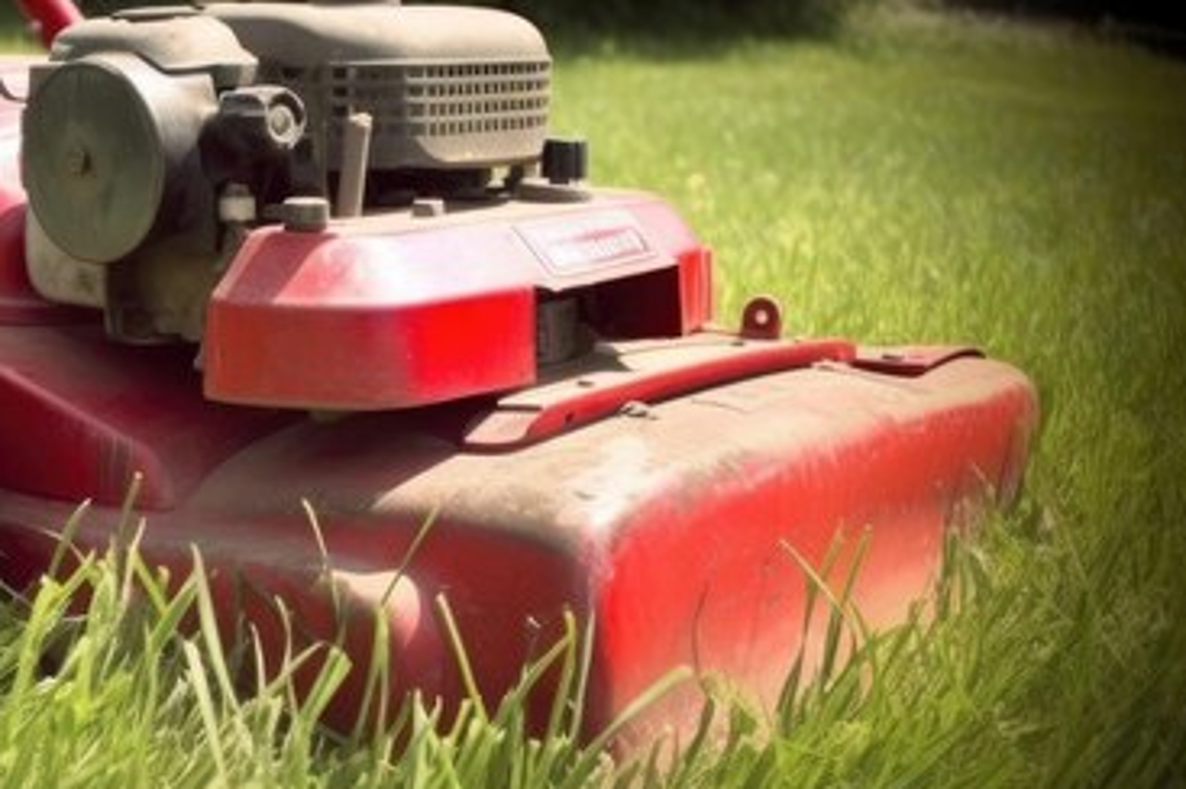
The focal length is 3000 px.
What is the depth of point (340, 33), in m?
1.58
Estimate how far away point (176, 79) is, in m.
1.55
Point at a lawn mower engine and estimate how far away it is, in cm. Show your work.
Pixel: (347, 202)
Edges: (24, 137), (702, 279)
Apparent size = √((702 − 24)² + (279 − 137)²) = 693 px
True size ≈ 36.3 cm
Depth = focal length × true size ÷ apparent size = 3000 × 36.3 ÷ 693 = 157.1 cm
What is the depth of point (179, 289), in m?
1.60
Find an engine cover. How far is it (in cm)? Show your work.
Pixel: (260, 137)
Edges: (27, 202), (544, 53)
Apparent size = √((544 − 27)² + (202 − 53)²) = 538 px
True size ≈ 28.4 cm
Depth = focal length × true size ÷ apparent size = 3000 × 28.4 ÷ 538 = 158.4 cm
